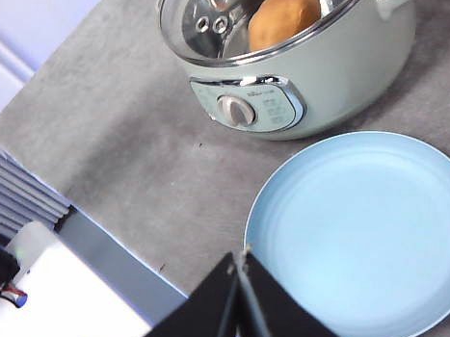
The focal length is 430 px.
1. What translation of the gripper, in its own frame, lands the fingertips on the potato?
54 mm right, 75 mm up, 350 mm forward
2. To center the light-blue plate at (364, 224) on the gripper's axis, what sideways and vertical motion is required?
113 mm right, 107 mm down
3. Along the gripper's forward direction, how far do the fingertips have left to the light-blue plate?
234 mm
